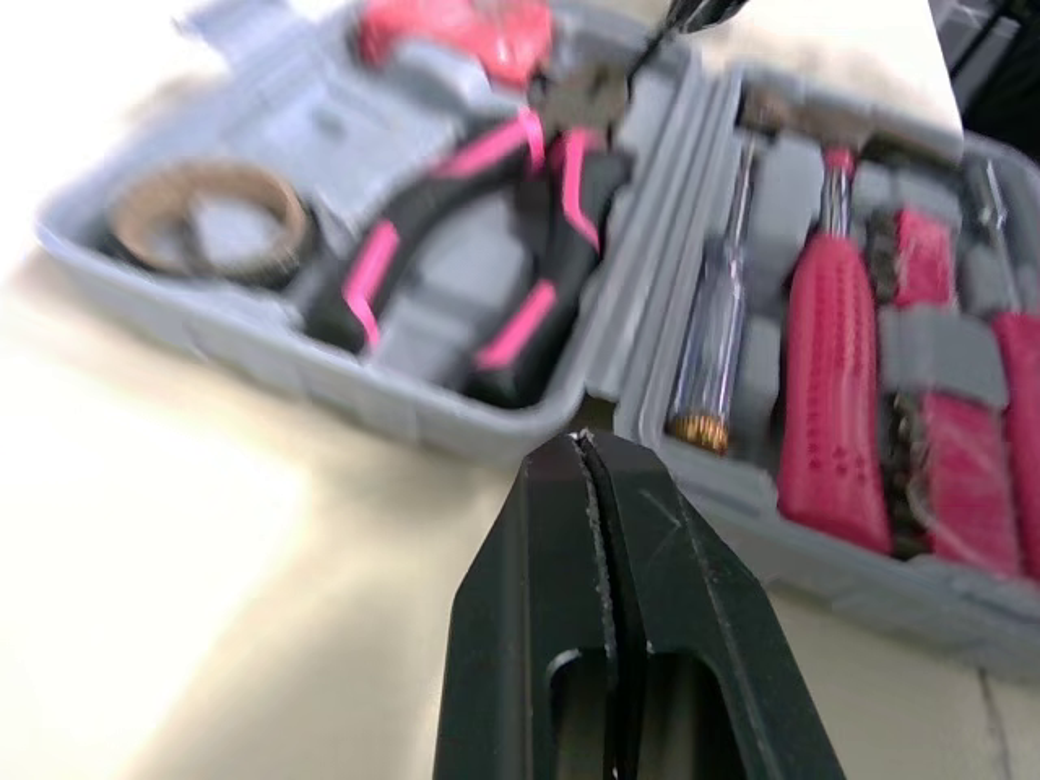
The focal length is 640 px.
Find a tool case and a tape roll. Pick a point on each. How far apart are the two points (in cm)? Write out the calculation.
Tool case: at (348, 130), depth ≈ 17.8 cm
Tape roll: at (160, 202), depth ≈ 14.3 cm
Offset in the image plane ≈ 4.5 cm
Depth offset = 17.8 - 14.3 = 3.5 cm
Total distance = sqrt(offset in the image plane^2 + depth offset^2) = sqrt(4.5^2 + 3.5^2) = 5.7 cm
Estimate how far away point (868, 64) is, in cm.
31.8
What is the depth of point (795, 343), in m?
0.15
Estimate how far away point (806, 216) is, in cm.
18.1
